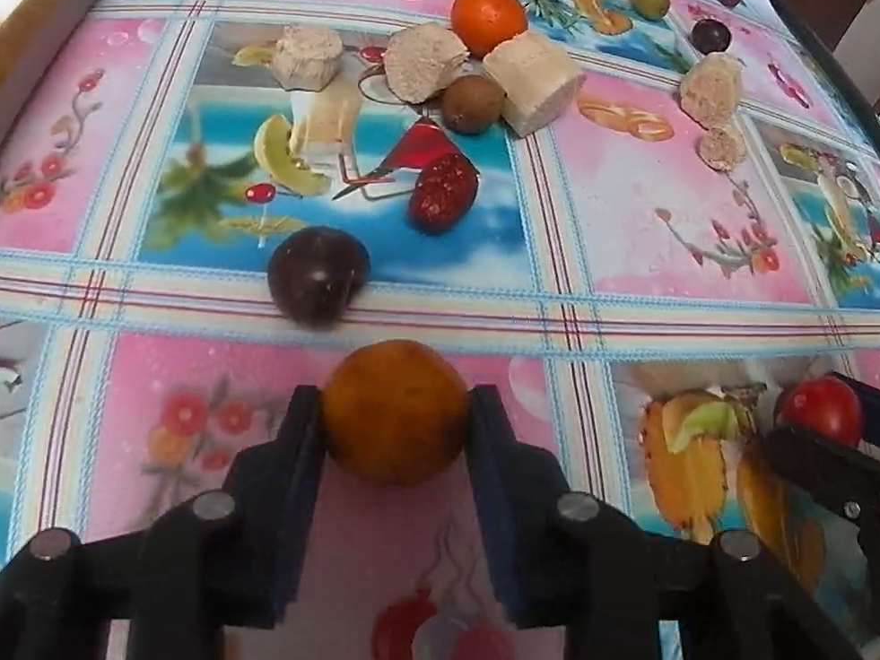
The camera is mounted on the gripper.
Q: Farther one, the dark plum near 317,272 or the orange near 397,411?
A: Farther: the dark plum
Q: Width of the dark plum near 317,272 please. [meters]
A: Something like 0.025 meters.
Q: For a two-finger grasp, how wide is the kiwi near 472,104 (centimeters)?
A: 2.2 centimeters wide.
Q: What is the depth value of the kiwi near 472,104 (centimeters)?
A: 19.0 centimeters.
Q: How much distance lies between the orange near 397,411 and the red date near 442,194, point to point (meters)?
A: My estimate is 0.082 meters.
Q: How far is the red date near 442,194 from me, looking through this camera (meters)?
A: 0.167 meters.
